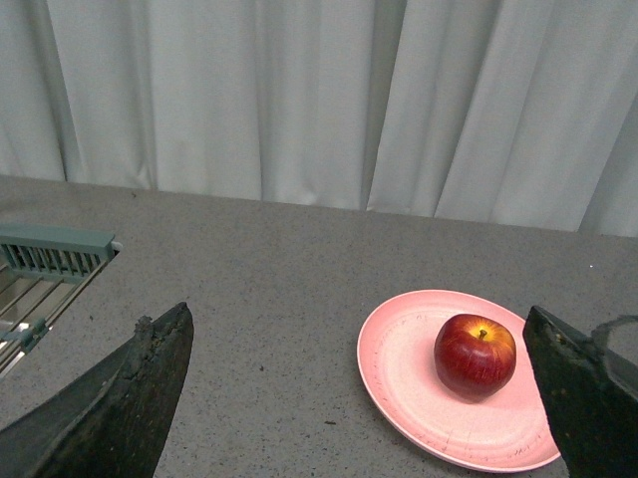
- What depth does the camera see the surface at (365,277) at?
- 58.0 cm.
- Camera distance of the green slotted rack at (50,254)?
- 63.5 cm.
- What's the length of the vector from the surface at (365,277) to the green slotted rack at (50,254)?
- 50.4 cm.
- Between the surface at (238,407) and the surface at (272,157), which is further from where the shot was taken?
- The surface at (272,157).
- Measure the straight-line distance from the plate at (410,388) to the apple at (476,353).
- 8.3 cm.
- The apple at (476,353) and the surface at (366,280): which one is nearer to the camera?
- The apple at (476,353).
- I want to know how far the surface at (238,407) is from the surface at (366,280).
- 25.9 cm.
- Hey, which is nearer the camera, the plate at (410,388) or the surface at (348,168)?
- The plate at (410,388).
